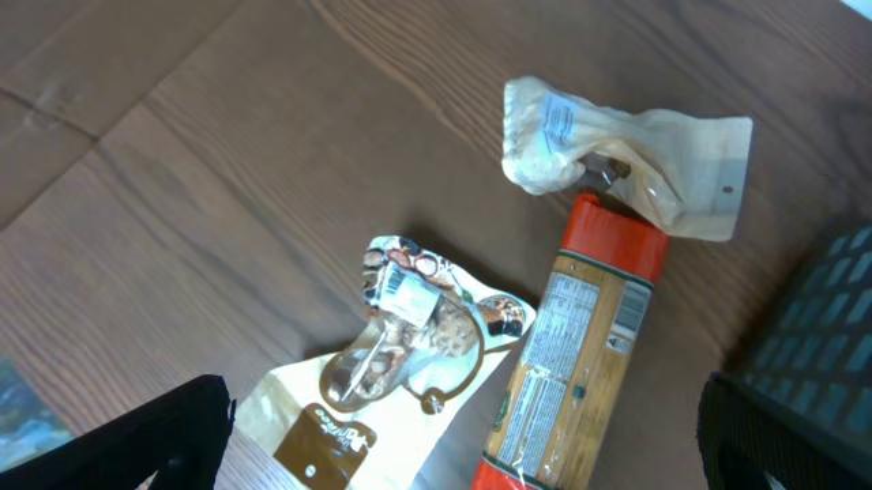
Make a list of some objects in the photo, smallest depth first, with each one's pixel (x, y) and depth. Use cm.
1. dark gray plastic basket: [814, 362]; 27.8 cm
2. white snack bag: [368, 414]; 37.8 cm
3. white snack bag: [687, 176]; 38.0 cm

